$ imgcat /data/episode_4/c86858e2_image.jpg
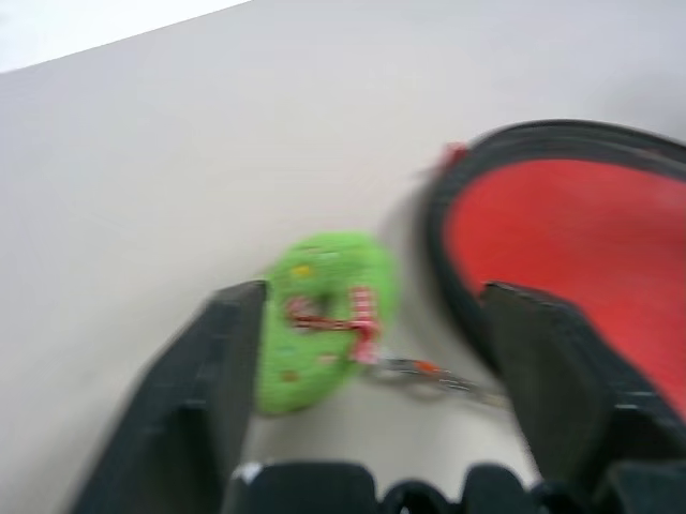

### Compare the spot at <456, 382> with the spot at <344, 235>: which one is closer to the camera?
The spot at <456, 382>.

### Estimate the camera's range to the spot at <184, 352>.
7.0 cm.

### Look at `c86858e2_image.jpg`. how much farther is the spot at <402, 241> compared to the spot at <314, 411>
5.3 cm.

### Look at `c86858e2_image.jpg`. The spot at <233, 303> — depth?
8.3 cm.

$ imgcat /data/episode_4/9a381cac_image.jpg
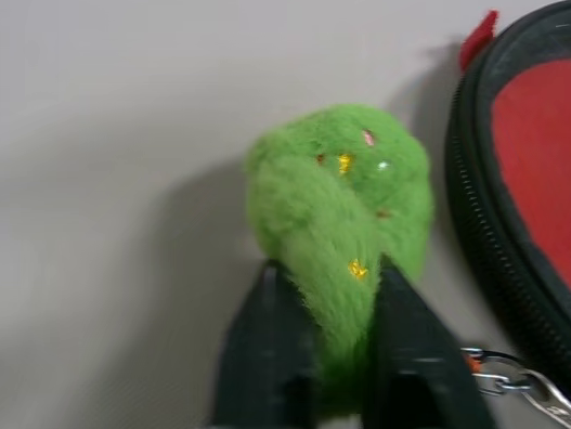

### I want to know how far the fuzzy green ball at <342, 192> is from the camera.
8.7 cm.

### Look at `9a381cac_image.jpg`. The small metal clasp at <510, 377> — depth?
10.5 cm.

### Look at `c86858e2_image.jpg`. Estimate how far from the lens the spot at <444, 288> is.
17.8 cm.

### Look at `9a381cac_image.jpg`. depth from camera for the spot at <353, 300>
6.8 cm.

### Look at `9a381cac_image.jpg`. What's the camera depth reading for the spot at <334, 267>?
7.0 cm.

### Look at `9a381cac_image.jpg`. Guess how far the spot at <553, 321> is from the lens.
9.8 cm.

